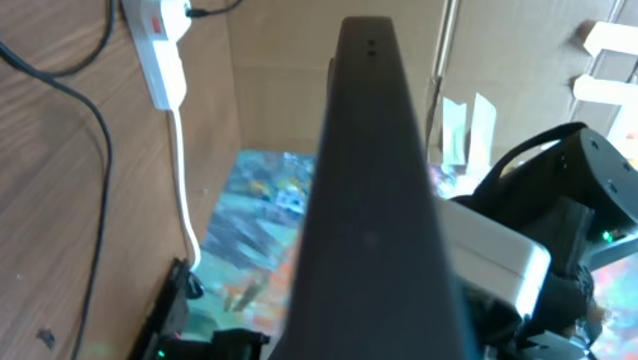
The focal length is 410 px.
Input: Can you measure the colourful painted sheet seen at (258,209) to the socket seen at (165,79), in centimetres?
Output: Roughly 64.7 centimetres
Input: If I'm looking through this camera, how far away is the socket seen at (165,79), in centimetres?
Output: Roughly 51.0 centimetres
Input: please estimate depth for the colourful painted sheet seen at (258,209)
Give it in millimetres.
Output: Roughly 1123 millimetres
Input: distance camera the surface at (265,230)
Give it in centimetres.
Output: Roughly 117.1 centimetres
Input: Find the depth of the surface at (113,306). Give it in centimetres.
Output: Roughly 47.8 centimetres
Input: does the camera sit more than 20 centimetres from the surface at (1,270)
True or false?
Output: True
